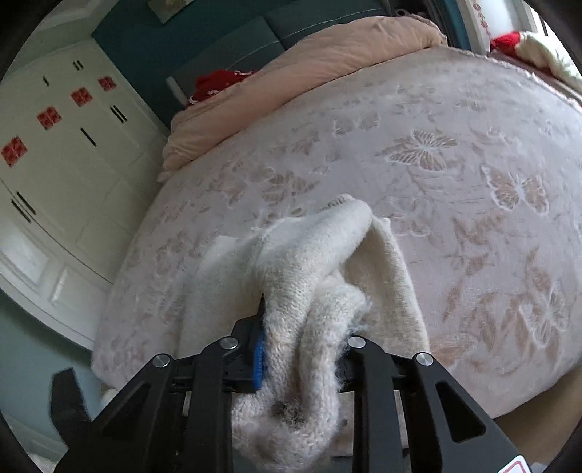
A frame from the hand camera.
Q: distance from camera to the spot at (184, 83)?
A: about 136.6 centimetres
Q: Which is at a greater distance from the camera, the spot at (294, 405) or the spot at (258, 55)?
A: the spot at (258, 55)
Q: From where this photo was taken, how far away is the spot at (422, 201)?
A: about 24.5 centimetres
Q: How much more remote from the camera is the spot at (255, 76) than the spot at (199, 242)?
A: about 46.7 centimetres
Q: For this image, determine the depth of the spot at (483, 260).
A: about 16.5 centimetres
